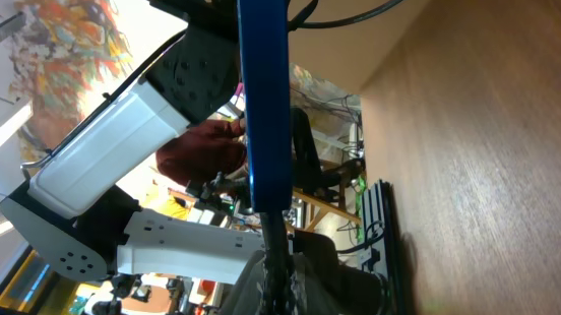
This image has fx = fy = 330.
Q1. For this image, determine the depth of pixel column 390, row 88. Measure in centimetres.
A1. About 70.2 cm.

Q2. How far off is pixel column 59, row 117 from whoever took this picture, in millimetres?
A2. About 2884 mm.

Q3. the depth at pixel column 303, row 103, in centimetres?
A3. About 242.2 cm.

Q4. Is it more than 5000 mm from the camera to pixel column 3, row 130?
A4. No.

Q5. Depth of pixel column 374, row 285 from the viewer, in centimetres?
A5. About 43.1 cm.

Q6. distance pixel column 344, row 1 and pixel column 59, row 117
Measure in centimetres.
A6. About 300.2 cm.

